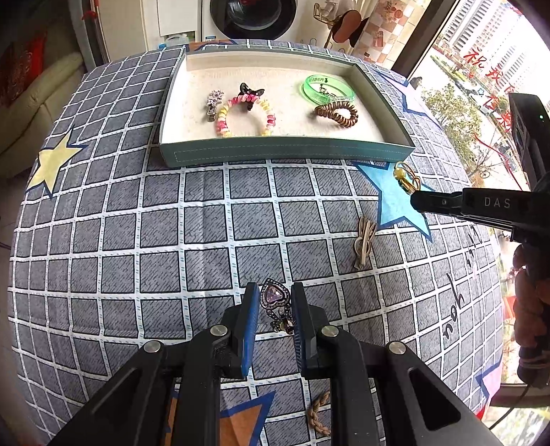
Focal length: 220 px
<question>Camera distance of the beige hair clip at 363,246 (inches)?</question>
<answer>About 7.6 in from the camera.</answer>
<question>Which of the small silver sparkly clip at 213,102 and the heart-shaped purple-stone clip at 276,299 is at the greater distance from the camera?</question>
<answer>The small silver sparkly clip is farther.</answer>
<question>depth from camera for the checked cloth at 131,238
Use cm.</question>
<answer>Somewhere near 16.4 cm.</answer>
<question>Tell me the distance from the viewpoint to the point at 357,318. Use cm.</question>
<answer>Somewhere near 16.9 cm.</answer>
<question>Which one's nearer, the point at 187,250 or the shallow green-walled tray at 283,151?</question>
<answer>The point at 187,250, it seems.</answer>
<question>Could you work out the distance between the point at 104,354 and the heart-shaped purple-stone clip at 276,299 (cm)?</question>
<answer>That's roughly 16.3 cm.</answer>
